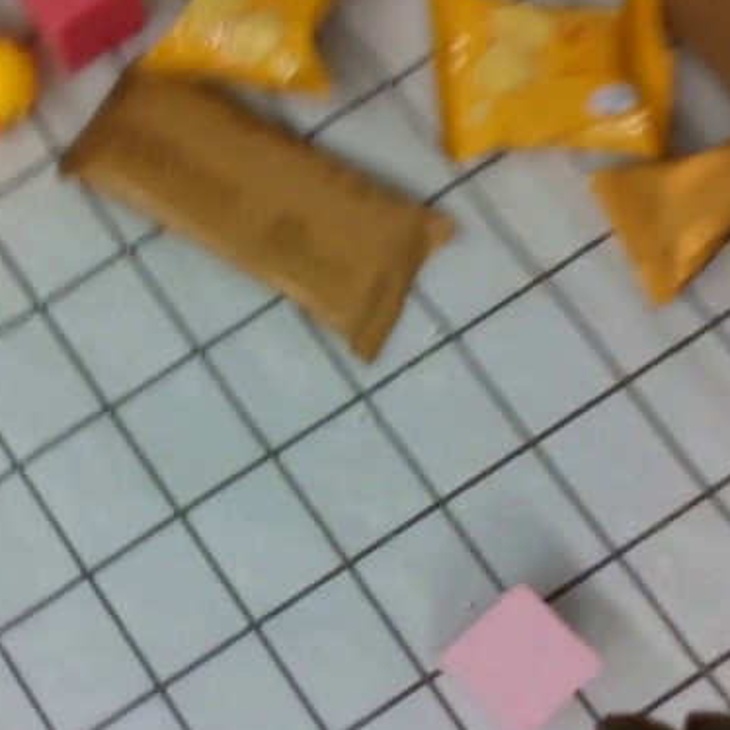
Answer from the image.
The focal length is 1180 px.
### Which way would a fan aimed from the packet at x=172, y=147 at the pink block at x=520, y=662 push the air, left or right as seen by the camera?
A) right
B) left
A)

### If a horizontal line sweeps down the photo from its top edge, which would it touch first, the pink block at x=520, y=662 or the packet at x=172, y=147?
A) the packet
B) the pink block
A)

### A caption banner slides in from one edge of the photo. From which edge, top or bottom, must it come to cover the pink block at x=520, y=662 before the packet at x=172, y=147?
A) top
B) bottom
B)

### If I flick the packet at x=172, y=147 sideways toward whichever left-or-right border of the image is farthest, does it go left or right?
A) left
B) right
B)

### Suppose the left side of the image were blacked out. Would the pink block at x=520, y=662 be hidden?
A) no
B) yes
A)

